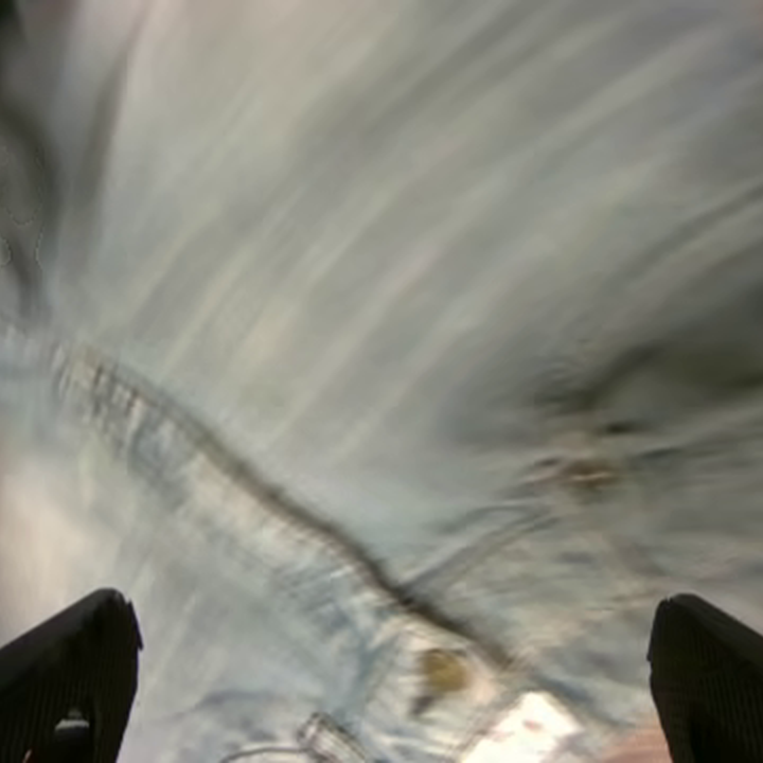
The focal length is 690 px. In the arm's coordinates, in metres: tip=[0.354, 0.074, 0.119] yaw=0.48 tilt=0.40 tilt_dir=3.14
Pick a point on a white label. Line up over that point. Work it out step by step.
White label: pixel (537, 723)
Spot straight below the gripper: (540, 396)
Error right in the picture ≈ 0.006 m
Error up in the picture ≈ -0.118 m
Picture right, in the arm's axes = (cos(yaw), sin(yaw)) = (cos(0.48), sin(0.48)) = (0.887, 0.462)
Picture up, in the arm's axes = (-sin(yaw), cos(yaw)) = (-0.462, 0.887)
Move = error right × picture right + error up × picture up = 0.006 × (0.887, 0.462) + (-0.118) × (-0.462, 0.887) = (0.060, -0.102) m
Target = tip + move = (0.354, 0.074) + (0.060, -0.102) = (0.414, -0.028) m
Length of the move = √(0.060² + (-0.102)²) = 0.118 m
Lined up already (within 0.02 m)? 0.118 ≥ 0.02, so no
